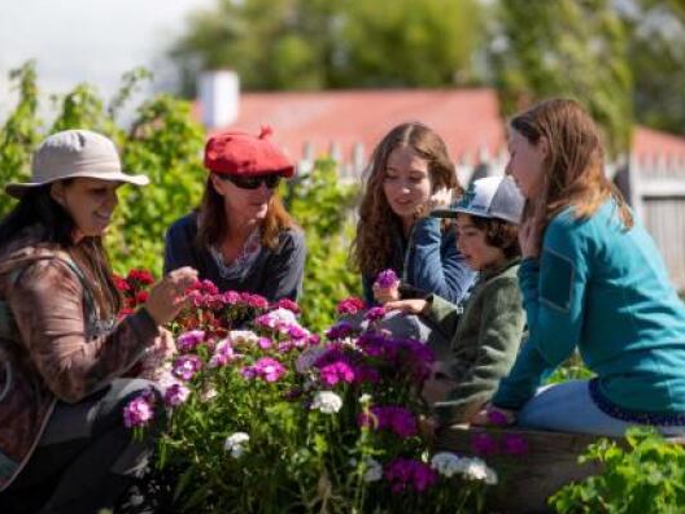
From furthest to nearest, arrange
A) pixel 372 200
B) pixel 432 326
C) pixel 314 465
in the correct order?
pixel 372 200 > pixel 432 326 > pixel 314 465

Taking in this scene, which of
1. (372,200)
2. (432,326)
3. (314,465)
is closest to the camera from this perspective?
(314,465)

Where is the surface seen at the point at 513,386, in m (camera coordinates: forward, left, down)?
(4.22, -0.51, 0.38)

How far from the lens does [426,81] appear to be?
69.5 meters

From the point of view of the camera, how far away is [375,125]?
155 ft

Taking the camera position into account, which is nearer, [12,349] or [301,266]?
[12,349]

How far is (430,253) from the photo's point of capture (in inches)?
209

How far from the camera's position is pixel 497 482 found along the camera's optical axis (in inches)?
160

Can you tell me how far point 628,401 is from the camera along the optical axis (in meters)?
3.98

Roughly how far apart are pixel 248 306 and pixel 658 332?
1570mm

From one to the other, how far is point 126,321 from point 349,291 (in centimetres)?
413

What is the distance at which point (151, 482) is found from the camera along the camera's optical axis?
4.60 m

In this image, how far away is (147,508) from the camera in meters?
4.53

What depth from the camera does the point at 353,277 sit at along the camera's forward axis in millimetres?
8229

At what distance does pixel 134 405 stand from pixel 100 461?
0.26 m

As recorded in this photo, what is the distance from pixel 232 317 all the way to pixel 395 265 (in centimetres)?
89

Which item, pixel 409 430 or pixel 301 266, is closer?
pixel 409 430

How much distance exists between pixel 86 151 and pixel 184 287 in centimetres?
60

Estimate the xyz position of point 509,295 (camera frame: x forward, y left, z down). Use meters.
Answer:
(4.33, -0.51, 0.12)

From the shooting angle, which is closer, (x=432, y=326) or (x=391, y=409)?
(x=391, y=409)

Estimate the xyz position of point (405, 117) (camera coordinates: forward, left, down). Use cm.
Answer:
(4704, -208, -462)

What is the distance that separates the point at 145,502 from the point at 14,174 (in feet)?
13.4

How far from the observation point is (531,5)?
31.1 metres
